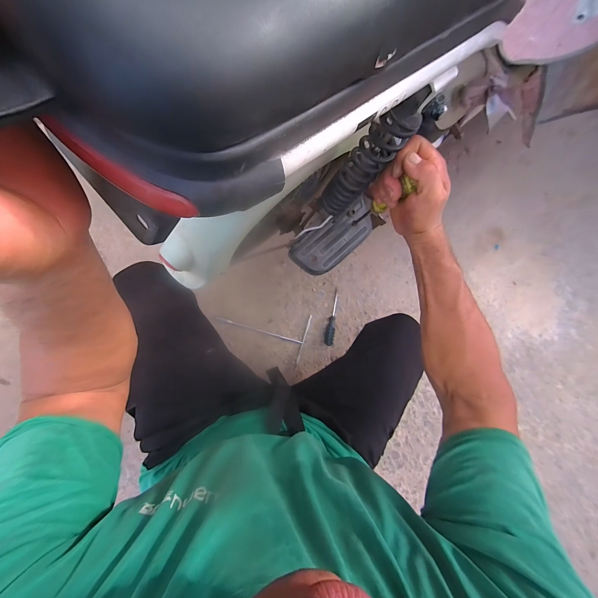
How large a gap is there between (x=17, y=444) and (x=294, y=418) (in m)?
0.343

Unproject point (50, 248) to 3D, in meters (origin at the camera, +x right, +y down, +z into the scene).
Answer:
(-0.120, -0.024, 0.122)

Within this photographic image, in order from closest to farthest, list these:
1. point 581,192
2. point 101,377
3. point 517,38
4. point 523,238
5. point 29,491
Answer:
point 29,491
point 101,377
point 517,38
point 523,238
point 581,192

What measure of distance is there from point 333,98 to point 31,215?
0.499 feet

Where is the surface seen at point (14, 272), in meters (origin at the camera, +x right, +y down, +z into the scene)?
(-0.126, -0.012, 0.112)

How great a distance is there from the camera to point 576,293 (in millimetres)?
985

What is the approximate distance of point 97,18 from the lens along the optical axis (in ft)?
0.260

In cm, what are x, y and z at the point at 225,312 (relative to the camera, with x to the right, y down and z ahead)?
(-23.8, 4.5, 81.8)

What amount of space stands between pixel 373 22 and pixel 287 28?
42 mm

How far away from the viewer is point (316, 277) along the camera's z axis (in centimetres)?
83.1

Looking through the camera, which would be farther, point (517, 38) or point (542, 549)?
point (517, 38)

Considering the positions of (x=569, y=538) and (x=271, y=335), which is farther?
(x=569, y=538)

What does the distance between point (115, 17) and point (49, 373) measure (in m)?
0.294

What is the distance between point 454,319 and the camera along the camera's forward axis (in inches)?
12.76

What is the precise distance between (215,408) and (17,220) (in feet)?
1.463

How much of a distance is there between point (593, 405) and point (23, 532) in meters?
1.587

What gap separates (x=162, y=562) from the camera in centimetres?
17.8

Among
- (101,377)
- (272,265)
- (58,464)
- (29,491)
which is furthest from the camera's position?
(272,265)

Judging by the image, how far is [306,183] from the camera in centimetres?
43.4

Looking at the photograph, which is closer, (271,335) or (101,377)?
(101,377)

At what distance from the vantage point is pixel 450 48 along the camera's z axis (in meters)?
0.183

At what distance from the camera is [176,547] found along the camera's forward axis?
0.189m

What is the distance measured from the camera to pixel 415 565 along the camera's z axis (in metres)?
0.196
